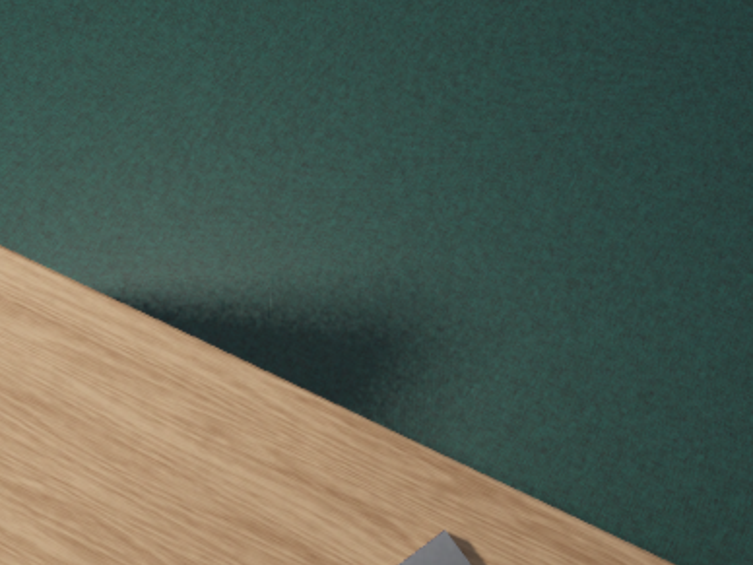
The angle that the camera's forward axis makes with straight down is 21 degrees.
